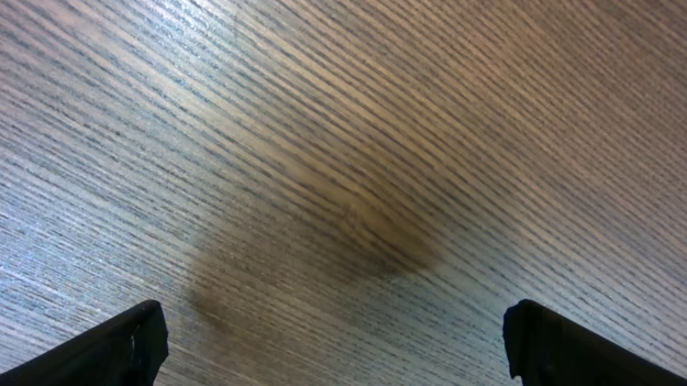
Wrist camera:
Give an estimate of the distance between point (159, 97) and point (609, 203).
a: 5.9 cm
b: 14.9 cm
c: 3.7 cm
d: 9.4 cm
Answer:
b
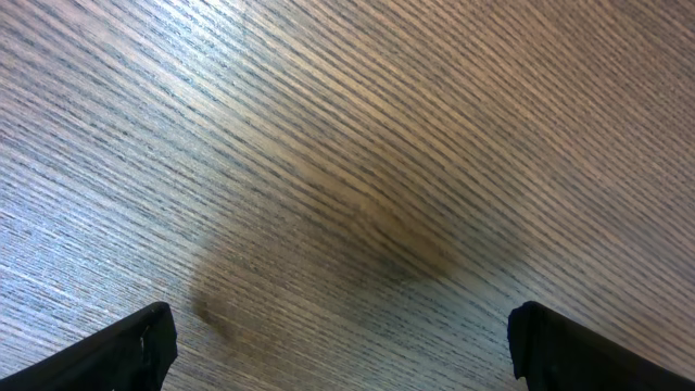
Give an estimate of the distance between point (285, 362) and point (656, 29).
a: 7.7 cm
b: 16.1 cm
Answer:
b
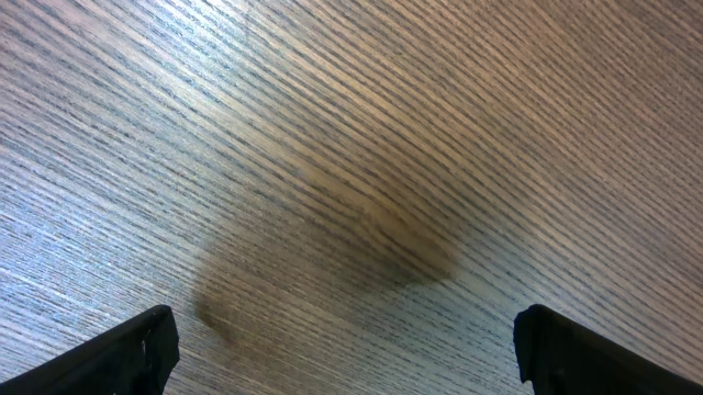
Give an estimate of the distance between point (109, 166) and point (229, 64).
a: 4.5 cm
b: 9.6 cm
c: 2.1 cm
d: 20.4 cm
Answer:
a
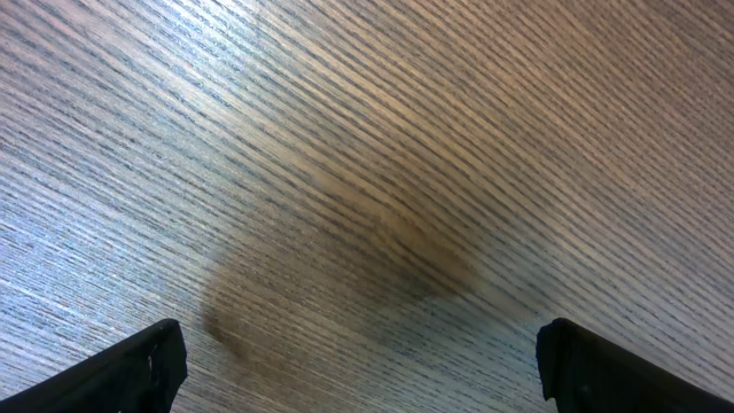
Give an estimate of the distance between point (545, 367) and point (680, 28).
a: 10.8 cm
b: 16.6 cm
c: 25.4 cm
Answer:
a
